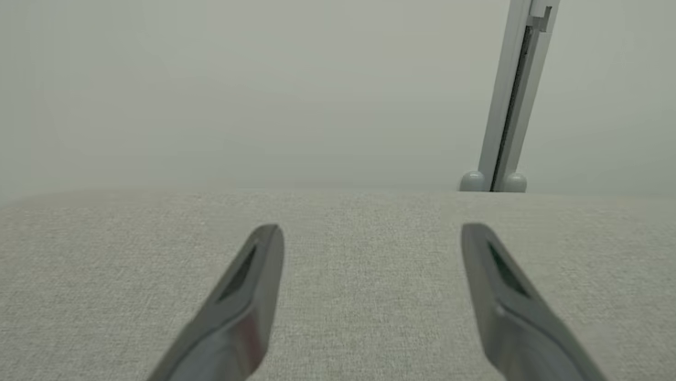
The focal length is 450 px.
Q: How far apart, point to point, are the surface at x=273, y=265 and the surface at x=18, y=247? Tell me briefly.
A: Roughly 331 millimetres in a straight line.
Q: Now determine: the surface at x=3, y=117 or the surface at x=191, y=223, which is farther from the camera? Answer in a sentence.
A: The surface at x=3, y=117 lies farther out.
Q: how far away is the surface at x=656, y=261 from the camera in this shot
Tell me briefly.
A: Roughly 305 millimetres.
